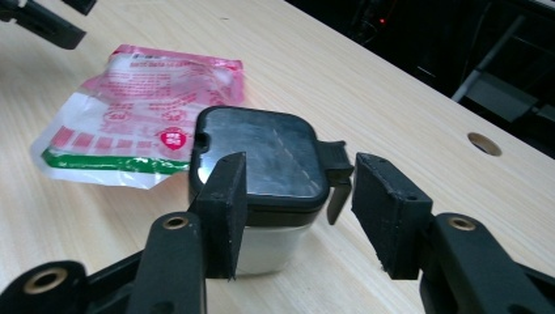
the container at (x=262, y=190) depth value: 13.8cm.
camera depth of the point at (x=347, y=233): 24.0cm.
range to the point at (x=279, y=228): 14.8cm.
